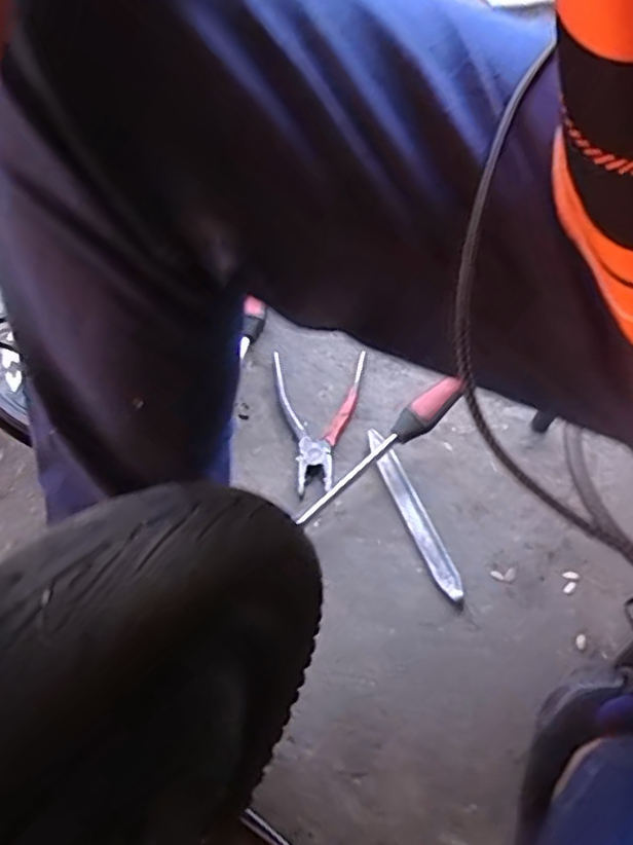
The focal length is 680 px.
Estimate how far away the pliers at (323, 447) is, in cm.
69.3
